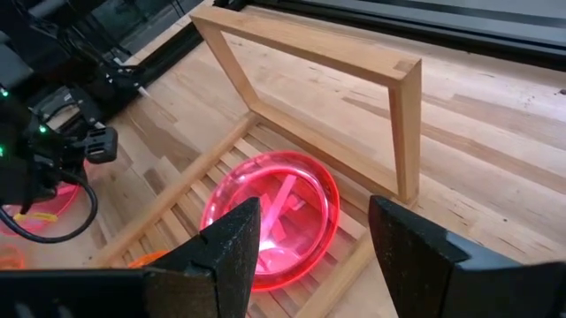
Along the camera's viewing axis, the point at x=187, y=161 is forty-three centimetres out.
The camera is separated from the point at x=505, y=56 by thirty-four centimetres.
Relative to the camera, the point at x=400, y=286 sits at a depth of eight centimetres.
The depth at the point at x=54, y=54 is forty-six centimetres.
From the lens, the point at x=314, y=253 is about twenty-eight centimetres away.
In camera coordinates, the point at x=418, y=113 has a depth of eighteen centimetres.
The camera is separated from the point at x=23, y=277 by four centimetres.
